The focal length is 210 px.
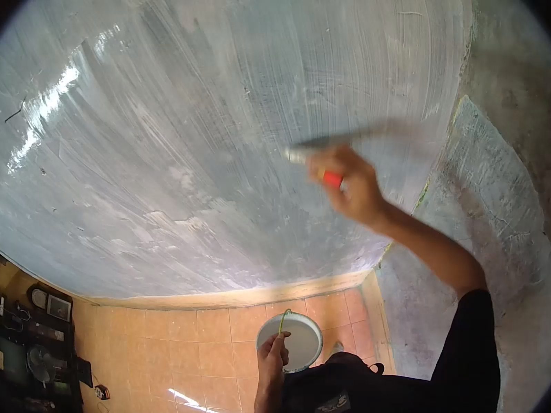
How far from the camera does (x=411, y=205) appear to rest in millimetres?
590

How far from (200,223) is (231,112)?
33.5 cm

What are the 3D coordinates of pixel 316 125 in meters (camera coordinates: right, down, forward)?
(0.072, -0.143, 0.349)

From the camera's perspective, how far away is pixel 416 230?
0.884 ft

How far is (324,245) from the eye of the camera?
755mm

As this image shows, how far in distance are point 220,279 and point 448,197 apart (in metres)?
0.95

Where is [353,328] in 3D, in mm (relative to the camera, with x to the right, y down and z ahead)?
(570, 880, 1282)

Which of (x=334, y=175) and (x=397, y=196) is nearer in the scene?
(x=334, y=175)

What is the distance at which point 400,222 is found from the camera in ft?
0.90

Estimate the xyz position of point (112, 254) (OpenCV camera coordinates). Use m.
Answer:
(-0.637, 0.183, 0.634)

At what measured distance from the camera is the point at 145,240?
0.59m

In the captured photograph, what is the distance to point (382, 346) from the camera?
1.00 meters

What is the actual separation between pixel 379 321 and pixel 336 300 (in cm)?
40.4

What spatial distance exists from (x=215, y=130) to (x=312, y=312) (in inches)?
57.78

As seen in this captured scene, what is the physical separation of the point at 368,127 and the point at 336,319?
1403mm

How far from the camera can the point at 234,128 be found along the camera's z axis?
33.5 centimetres

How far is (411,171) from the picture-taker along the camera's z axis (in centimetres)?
46.2

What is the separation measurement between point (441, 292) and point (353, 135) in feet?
1.81

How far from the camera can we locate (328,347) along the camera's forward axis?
1.23 m
